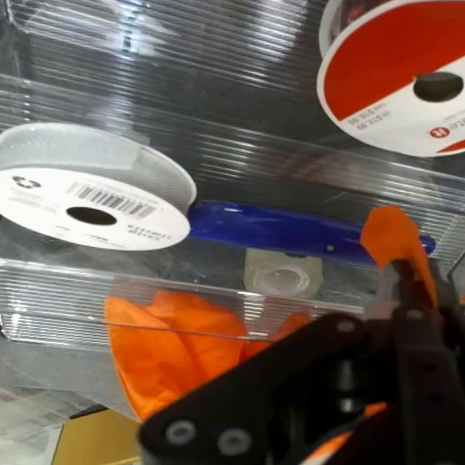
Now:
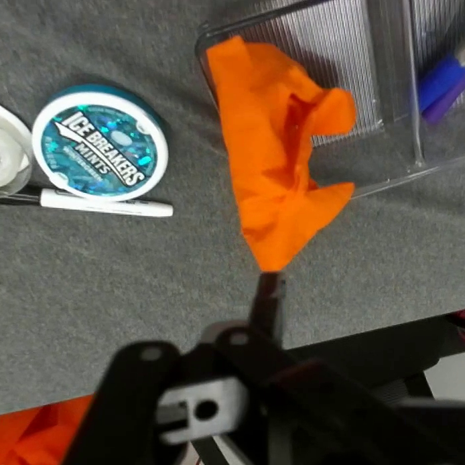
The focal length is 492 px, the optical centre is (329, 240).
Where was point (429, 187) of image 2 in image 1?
out of view
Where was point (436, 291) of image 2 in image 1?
out of view
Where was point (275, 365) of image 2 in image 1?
on the gripper
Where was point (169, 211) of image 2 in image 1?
out of view
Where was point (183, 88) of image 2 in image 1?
out of view
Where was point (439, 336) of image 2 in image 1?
out of view
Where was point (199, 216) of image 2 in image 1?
out of view
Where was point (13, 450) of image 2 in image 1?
hidden
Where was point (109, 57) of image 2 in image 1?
out of view
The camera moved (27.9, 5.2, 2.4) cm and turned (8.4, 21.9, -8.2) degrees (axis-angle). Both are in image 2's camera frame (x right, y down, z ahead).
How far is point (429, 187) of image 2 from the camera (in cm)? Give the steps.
Match in image 1: out of view, so can't triangulate
Depth by eye ≈ 41.6 cm
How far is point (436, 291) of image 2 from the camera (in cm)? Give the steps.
Match in image 1: out of view, so can't triangulate
Depth by eye ≈ 51.5 cm
